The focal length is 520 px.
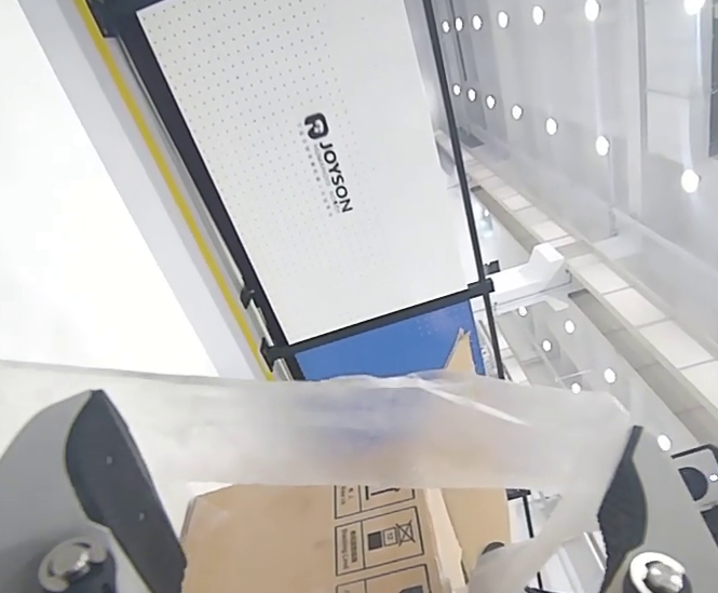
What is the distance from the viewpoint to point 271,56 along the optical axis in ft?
6.941

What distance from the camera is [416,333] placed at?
2597 millimetres

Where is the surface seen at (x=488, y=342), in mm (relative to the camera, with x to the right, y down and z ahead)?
(676, 240, 2681)

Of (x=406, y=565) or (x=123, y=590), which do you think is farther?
(x=406, y=565)

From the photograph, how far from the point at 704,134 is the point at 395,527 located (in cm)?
705.9

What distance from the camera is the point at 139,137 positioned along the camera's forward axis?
2.030m

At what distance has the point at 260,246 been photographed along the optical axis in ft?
7.937

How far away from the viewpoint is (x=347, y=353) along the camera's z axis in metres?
2.635

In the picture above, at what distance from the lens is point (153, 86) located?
7.063 feet

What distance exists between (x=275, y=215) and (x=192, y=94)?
54.2 cm

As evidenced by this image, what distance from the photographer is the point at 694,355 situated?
6.357 meters

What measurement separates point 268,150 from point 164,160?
16.06 inches

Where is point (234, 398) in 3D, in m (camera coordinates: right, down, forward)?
(-0.030, 0.025, 0.126)

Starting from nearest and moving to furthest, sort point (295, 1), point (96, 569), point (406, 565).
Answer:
point (96, 569)
point (406, 565)
point (295, 1)

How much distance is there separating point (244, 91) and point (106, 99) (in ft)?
1.693

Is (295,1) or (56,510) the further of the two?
(295,1)

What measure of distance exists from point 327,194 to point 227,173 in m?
0.423

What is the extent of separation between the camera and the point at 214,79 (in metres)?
2.147

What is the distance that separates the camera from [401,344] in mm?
2620

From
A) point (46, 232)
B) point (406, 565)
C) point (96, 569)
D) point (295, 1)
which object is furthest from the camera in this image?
point (295, 1)

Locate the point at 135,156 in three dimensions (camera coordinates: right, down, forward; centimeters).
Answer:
(-78.1, -48.3, 194.3)

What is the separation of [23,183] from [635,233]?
26.887 ft
